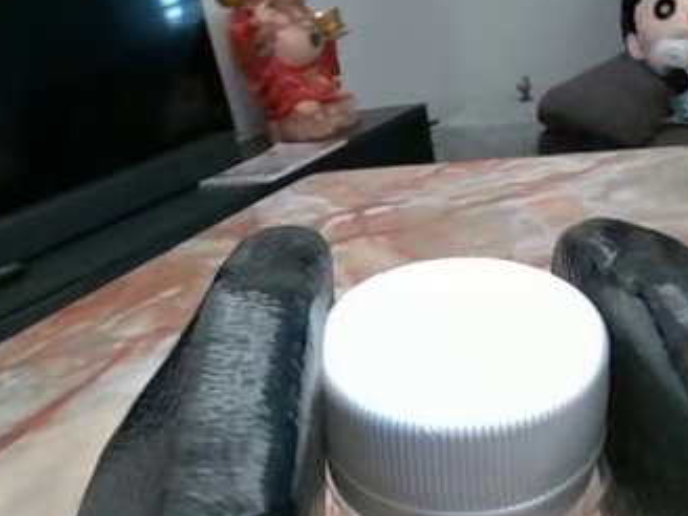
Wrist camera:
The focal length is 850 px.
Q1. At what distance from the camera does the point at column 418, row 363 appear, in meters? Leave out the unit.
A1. 0.075

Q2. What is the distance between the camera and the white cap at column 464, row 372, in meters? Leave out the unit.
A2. 0.073

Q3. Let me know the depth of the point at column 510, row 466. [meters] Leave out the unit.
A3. 0.070

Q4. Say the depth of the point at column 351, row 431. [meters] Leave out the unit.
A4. 0.073

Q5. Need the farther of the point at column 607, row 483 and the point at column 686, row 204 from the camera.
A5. point at column 686, row 204

